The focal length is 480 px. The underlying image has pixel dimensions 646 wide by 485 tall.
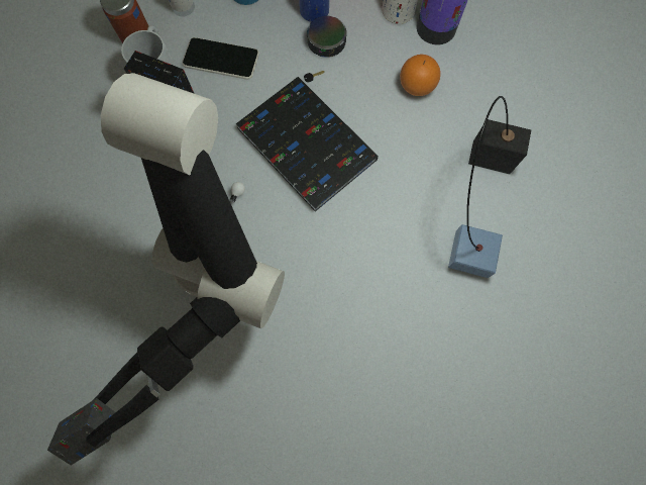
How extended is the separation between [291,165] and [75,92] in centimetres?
49.9

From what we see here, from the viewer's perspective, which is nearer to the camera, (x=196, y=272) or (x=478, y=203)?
(x=196, y=272)

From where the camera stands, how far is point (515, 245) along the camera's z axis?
0.936 metres

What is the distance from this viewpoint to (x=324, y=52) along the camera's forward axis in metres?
1.033

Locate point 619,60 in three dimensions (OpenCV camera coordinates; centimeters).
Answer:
(64.3, -39.5, 105.0)

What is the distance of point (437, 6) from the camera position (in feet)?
3.158

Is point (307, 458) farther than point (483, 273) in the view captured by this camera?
No

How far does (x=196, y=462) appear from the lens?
831 mm

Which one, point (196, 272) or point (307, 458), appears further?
point (307, 458)

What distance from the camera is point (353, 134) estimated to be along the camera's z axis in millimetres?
982

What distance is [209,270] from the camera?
2.187 ft

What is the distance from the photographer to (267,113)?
0.996 m

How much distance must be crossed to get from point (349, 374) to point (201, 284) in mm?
339

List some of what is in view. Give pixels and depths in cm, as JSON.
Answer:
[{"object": "can", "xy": [326, 36], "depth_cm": 102.7}, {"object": "phone", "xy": [220, 58], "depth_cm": 104.5}, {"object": "book", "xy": [307, 142], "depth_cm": 97.7}, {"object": "box", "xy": [78, 431], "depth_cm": 64.0}]

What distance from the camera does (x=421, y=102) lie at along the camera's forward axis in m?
1.023

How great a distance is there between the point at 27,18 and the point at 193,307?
33.84 inches

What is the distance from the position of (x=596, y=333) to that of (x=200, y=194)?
0.750m

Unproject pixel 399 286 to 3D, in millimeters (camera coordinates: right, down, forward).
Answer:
(144, 83, 914)
